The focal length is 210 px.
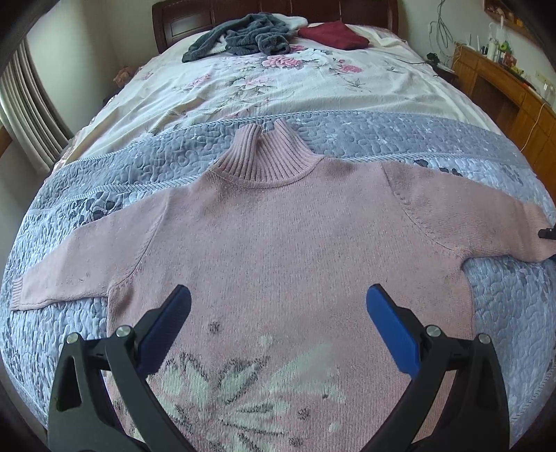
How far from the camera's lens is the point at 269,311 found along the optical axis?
0.669 ft

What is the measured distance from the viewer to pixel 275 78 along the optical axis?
0.542 metres

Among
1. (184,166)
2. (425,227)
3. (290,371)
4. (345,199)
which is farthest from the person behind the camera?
(184,166)

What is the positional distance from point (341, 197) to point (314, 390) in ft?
0.766

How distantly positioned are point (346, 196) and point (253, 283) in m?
0.167

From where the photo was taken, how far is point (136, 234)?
268 millimetres

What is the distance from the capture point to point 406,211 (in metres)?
0.241

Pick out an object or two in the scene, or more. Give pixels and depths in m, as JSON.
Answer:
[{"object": "sweater", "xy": [288, 250], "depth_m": 0.241}]

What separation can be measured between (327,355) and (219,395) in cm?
11.1

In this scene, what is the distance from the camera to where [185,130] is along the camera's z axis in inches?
15.46

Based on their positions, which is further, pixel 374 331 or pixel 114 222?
pixel 114 222

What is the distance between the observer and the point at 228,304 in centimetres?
21.1

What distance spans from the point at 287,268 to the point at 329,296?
55 millimetres

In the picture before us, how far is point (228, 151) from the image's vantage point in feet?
1.068

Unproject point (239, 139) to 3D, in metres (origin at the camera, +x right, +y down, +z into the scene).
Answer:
(-0.069, -0.156, 0.346)

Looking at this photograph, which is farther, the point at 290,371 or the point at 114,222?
the point at 114,222

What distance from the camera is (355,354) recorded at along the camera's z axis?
168mm

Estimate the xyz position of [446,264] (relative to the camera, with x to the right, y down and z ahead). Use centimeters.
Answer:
(19.4, 4.2, 19.0)
